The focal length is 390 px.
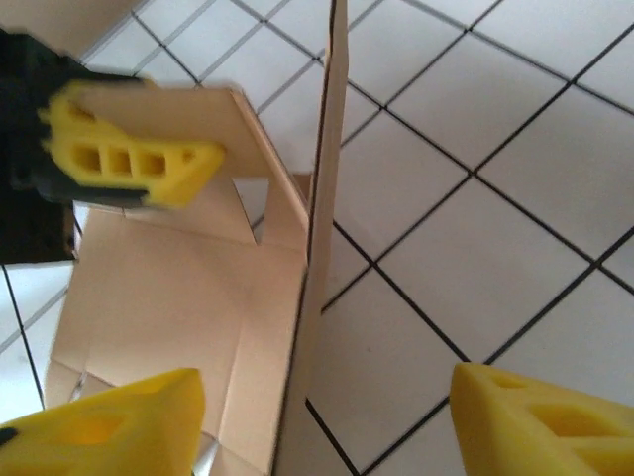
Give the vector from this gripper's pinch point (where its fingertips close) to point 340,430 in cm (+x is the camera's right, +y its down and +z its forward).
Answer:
(1.4, 9.1, 16.6)

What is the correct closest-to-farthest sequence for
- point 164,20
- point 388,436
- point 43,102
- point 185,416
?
point 185,416, point 43,102, point 388,436, point 164,20

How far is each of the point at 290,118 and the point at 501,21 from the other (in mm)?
199

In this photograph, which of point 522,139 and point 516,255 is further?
point 522,139

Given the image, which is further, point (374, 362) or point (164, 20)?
point (164, 20)

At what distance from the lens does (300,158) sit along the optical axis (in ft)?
1.15

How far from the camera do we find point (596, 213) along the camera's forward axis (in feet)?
0.83

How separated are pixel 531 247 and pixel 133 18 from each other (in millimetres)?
573

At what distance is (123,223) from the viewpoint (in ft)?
1.22

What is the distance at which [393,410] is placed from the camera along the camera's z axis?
25.3 cm

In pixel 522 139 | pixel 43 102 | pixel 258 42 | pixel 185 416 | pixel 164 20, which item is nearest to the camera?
pixel 185 416

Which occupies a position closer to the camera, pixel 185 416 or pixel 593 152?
pixel 185 416

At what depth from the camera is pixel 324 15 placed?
1.327 feet

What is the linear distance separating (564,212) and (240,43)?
1.208ft

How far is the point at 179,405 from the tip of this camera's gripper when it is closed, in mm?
33

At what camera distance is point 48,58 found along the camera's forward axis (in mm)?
177

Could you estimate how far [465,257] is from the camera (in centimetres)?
27.1

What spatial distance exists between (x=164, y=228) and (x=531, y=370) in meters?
0.30

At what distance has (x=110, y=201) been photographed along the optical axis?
0.16 meters

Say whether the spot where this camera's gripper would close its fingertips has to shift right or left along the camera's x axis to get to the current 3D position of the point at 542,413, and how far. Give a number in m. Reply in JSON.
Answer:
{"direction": "right", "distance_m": 0.038}

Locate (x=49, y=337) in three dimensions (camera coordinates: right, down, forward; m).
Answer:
(-0.259, 0.092, 0.374)

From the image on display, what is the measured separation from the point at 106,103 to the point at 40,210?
60 mm

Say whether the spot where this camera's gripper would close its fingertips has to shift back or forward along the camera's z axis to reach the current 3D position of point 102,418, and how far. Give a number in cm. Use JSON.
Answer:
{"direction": "back", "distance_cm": 2.2}

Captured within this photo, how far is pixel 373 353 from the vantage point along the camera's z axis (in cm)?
26.9

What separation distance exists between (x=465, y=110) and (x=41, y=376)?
443 mm

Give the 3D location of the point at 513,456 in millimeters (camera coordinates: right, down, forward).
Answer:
(32, 35, 64)

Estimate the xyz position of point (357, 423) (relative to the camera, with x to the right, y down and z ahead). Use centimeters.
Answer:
(2.7, 12.0, 25.7)
